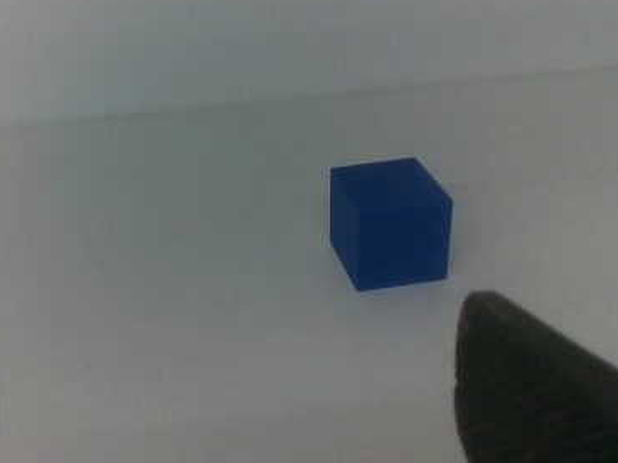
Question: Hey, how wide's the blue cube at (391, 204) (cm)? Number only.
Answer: 6.6

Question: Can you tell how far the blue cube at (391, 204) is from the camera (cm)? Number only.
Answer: 39.0

